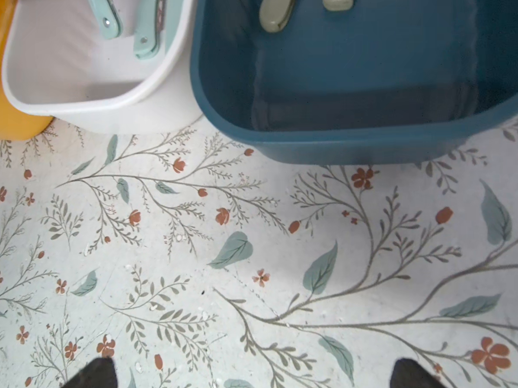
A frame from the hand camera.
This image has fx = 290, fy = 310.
Break down the path from the hand to the blue bin at (376, 82) into its three gripper-frame parts. Measure in cm.
7.8 centimeters to the right, 7.4 centimeters up and 14.1 centimeters forward.
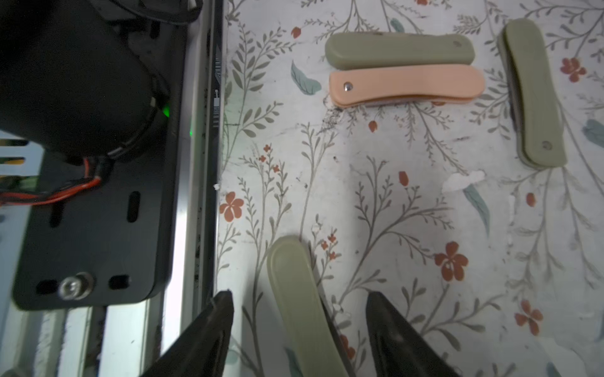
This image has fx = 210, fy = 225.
Break down the path from the hand to the floral table cover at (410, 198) into its three gripper-frame parts. Measure in cm.
6.6 centimeters to the right, 2.4 centimeters up and 4.9 centimeters forward.
